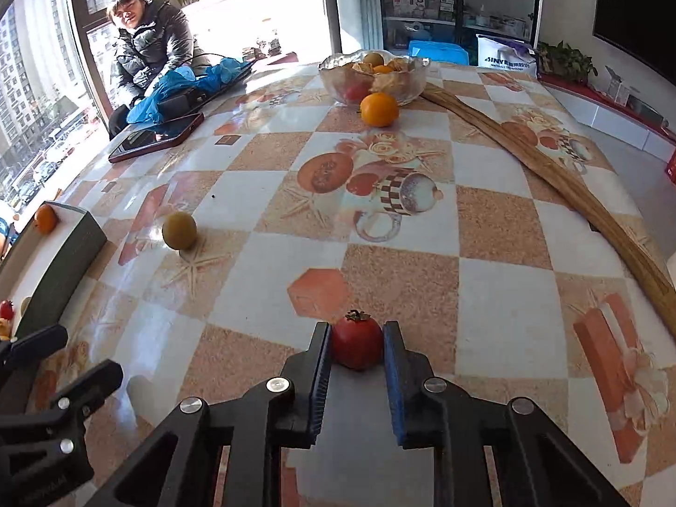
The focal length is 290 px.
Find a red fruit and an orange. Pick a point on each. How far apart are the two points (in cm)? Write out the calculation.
Red fruit: at (358, 334), depth ≈ 11.2 cm
Orange: at (378, 107), depth ≈ 22.9 cm
Offset in the image plane ≈ 16.4 cm
Depth offset = 22.9 - 11.2 = 11.7 cm
Straight-line distance = sqrt(offset in the image plane^2 + depth offset^2) = sqrt(16.4^2 + 11.7^2) = 20.1 cm
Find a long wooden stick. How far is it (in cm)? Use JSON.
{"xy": [528, 156], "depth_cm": 19.9}
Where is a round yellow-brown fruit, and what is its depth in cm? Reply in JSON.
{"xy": [179, 227], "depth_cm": 15.7}
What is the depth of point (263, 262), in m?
0.159
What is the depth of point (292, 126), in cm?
26.4
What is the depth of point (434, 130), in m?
0.244
